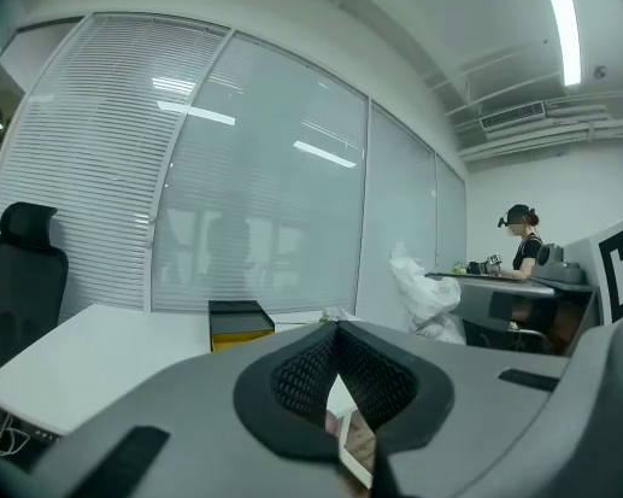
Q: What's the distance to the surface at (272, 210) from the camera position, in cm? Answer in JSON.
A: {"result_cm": 83.6}
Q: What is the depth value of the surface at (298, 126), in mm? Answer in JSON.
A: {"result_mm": 861}
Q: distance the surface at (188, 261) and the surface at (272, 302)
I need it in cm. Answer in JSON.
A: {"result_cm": 41.1}
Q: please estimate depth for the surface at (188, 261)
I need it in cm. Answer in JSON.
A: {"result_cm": 68.3}
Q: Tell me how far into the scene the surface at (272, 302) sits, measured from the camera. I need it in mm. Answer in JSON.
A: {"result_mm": 852}
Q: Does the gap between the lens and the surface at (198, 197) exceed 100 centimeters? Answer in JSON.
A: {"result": false}
